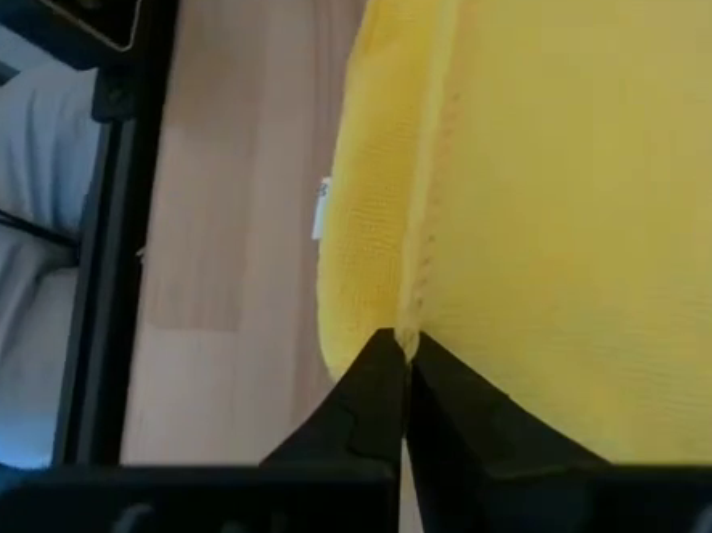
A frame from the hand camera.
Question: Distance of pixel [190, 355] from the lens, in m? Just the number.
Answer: 0.185

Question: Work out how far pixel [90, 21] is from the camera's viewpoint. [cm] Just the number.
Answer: 18.7

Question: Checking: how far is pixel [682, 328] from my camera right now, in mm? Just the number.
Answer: 112

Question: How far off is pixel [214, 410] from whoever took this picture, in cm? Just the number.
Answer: 17.8

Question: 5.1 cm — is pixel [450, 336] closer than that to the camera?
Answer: No

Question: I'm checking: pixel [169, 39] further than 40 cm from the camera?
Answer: No

